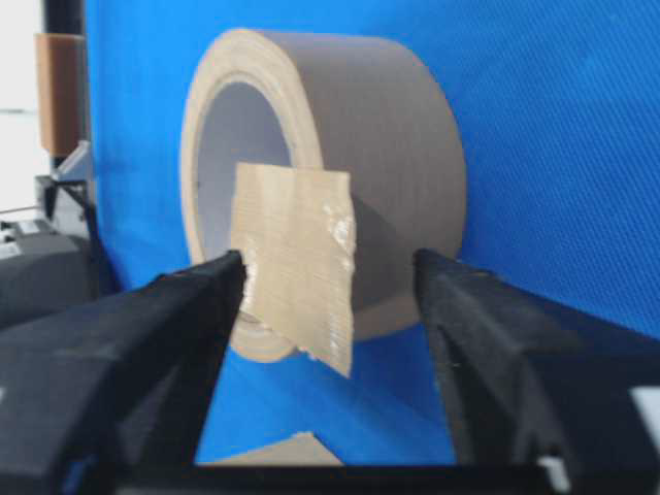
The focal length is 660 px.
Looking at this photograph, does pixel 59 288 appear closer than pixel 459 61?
No

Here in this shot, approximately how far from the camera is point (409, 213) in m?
0.173

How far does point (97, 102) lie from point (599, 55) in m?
0.421

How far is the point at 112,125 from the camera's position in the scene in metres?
0.468

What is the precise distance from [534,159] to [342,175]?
5.0 centimetres

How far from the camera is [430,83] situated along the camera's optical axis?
18.6 cm

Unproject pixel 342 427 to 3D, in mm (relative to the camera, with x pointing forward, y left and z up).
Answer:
(252, -9, -71)

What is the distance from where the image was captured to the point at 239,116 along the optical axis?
0.222 m

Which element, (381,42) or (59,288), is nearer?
(381,42)

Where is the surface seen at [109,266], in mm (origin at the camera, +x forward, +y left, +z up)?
(512, 163, -19)

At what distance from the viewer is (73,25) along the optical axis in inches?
22.48

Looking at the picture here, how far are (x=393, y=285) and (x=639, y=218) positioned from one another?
0.066 m

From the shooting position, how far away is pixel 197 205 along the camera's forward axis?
241mm

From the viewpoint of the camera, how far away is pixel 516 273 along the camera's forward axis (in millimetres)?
171

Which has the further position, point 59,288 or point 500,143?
point 59,288

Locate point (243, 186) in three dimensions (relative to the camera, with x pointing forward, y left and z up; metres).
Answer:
(0.200, 0.023, 0.017)

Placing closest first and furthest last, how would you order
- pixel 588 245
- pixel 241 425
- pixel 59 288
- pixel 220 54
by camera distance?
pixel 588 245, pixel 220 54, pixel 241 425, pixel 59 288

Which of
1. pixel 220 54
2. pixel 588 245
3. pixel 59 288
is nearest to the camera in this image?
pixel 588 245

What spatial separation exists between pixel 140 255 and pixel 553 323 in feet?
1.262

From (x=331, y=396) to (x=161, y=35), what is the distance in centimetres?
23.2

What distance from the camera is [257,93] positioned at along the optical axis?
0.203m

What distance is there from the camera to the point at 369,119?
168mm
